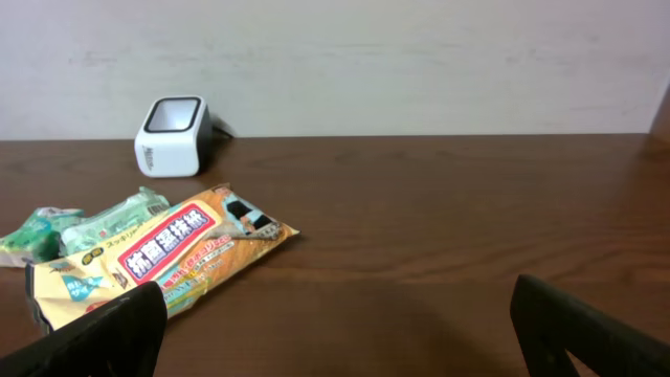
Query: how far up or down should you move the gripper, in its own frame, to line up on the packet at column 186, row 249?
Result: The up/down offset of the packet at column 186, row 249 from the tool axis, in the gripper's frame, is 10.3 centimetres down.
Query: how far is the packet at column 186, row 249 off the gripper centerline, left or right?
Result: The left/right gap between the gripper fingers and the packet at column 186, row 249 measures 12.9 centimetres left.
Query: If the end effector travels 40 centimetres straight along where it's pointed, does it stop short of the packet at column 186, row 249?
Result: no
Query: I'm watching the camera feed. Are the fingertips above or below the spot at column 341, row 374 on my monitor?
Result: In the picture, the fingertips are above the spot at column 341, row 374.
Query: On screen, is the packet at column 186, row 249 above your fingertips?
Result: Yes.
